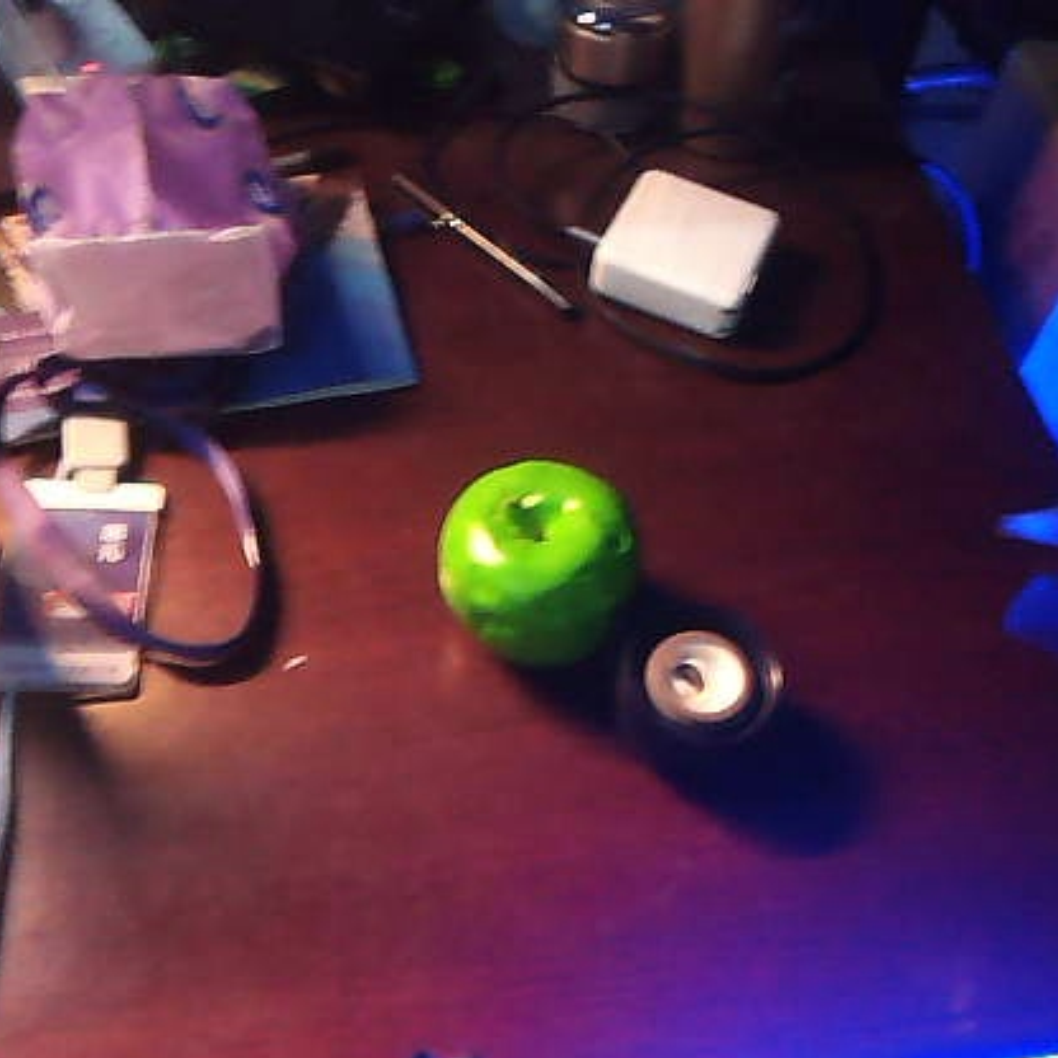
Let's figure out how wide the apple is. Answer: Just about 3 inches.
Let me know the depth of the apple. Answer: Roughly 17 inches from the viewpoint.
